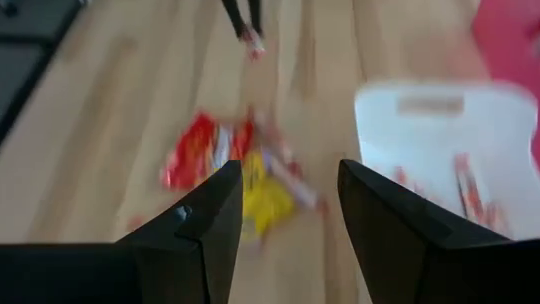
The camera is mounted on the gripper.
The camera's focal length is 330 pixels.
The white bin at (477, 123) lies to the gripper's right.
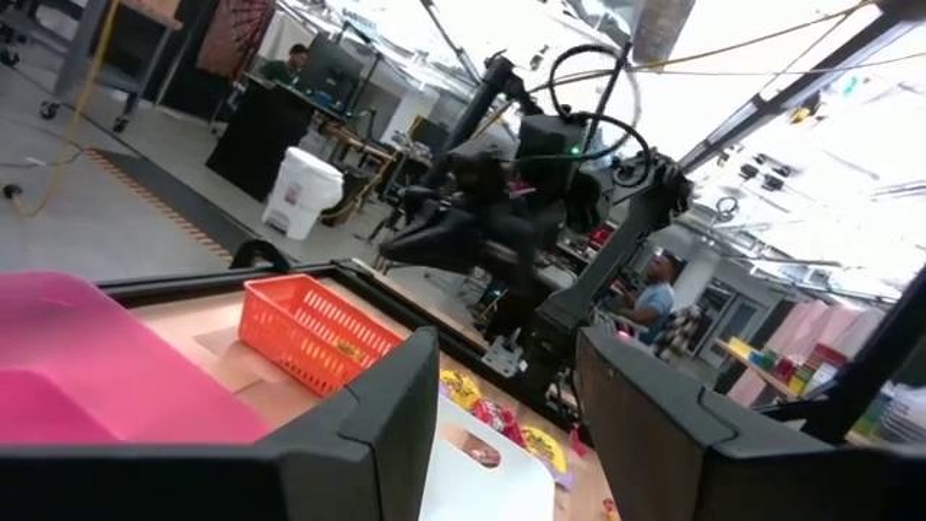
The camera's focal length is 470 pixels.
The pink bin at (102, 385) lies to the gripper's left.
